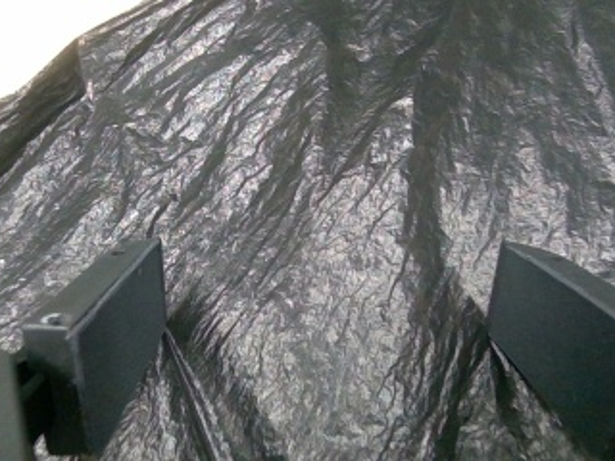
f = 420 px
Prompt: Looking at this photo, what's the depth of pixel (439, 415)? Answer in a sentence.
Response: It's 9.9 centimetres away.

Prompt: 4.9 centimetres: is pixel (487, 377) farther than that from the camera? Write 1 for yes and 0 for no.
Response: 1

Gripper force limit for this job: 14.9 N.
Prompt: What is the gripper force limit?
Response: 14.9 N

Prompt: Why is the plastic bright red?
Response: It isn't red; it's black.

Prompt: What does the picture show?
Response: Two dark gripper jaws are positioned over a crinkled, shiny black plastic sheet or bag, with a bright white area in the top left corner.

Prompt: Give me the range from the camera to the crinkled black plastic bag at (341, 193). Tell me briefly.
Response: 12.6 centimetres.

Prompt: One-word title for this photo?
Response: Plastic

